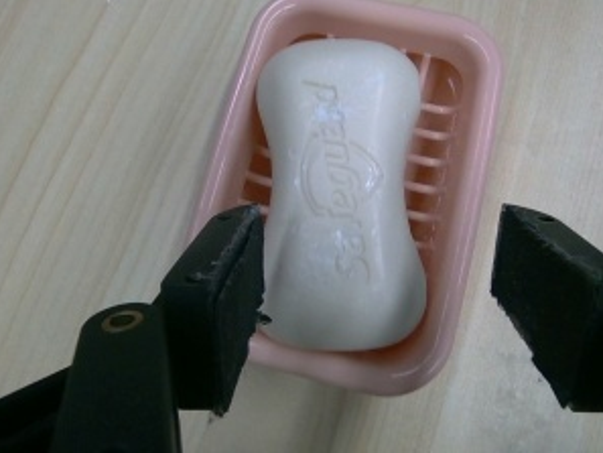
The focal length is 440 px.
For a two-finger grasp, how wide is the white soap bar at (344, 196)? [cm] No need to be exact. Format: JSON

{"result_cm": 4}

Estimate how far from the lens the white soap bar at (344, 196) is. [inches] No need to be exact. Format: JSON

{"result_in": 5}

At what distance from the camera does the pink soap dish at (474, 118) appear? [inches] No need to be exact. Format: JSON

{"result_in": 5}

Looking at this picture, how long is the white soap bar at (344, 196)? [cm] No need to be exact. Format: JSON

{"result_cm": 9}

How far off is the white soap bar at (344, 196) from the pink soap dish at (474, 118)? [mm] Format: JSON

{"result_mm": 52}

